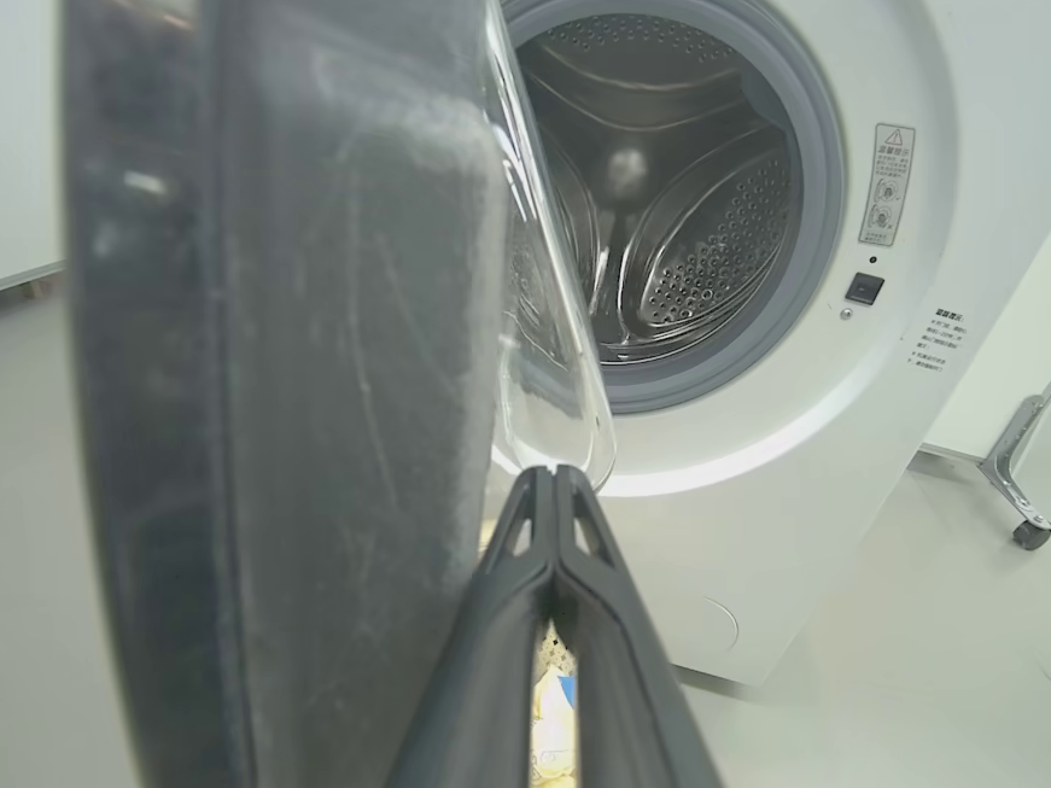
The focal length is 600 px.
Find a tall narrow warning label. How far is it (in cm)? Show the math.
Location: (893, 184)
Edges: (878, 246), (897, 125)
Size in the image = √((897 − 878)² + (246 − 125)²) = 122 px
Actual size ≈ 8.2 cm
Distance from the camera = focal length × actual size / size in the image = 600 × 8.2 / 122 = 40.3 cm
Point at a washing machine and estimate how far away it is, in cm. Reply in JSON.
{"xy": [777, 494], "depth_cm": 52.9}
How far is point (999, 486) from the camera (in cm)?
113.8
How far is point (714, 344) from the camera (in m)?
0.497
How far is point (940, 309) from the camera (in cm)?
42.9
